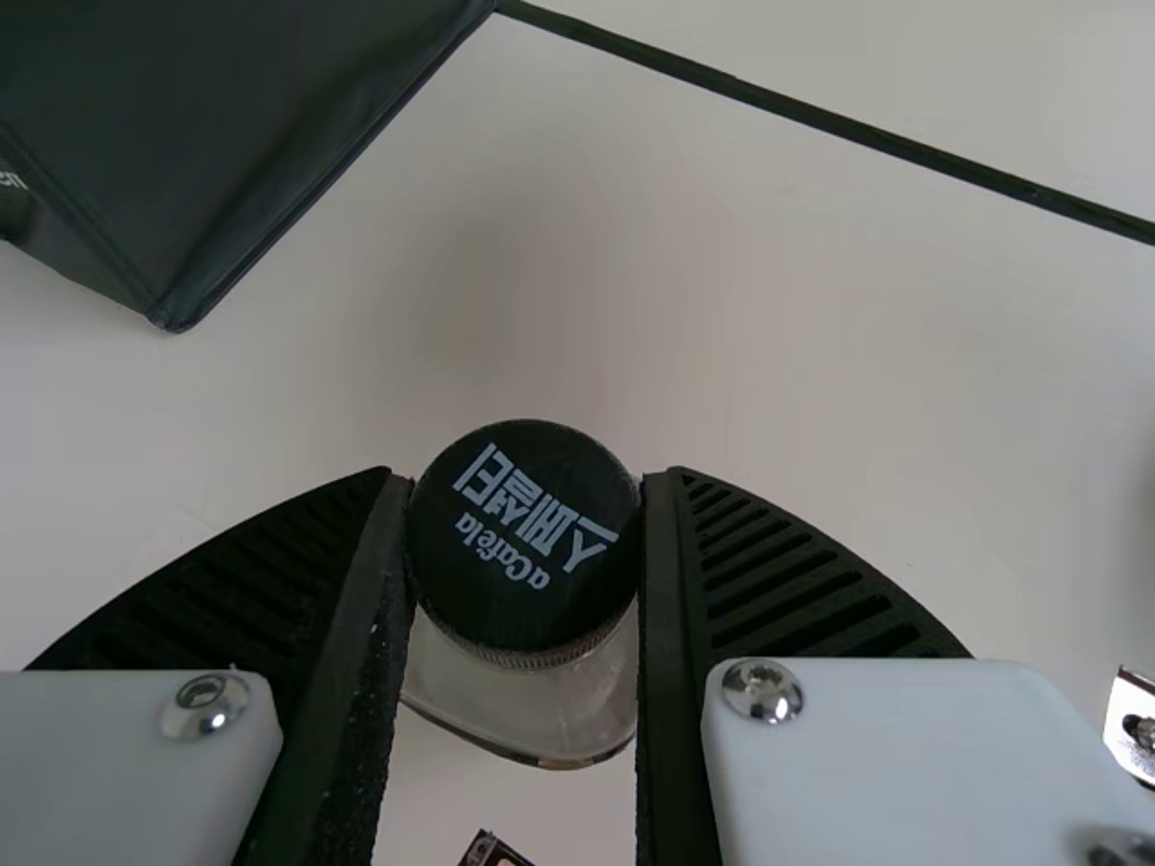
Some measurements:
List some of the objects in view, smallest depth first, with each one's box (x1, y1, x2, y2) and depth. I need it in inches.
black fabric bag: [0, 0, 491, 332], 11.3 in
black strap: [496, 0, 1155, 245], 14.5 in

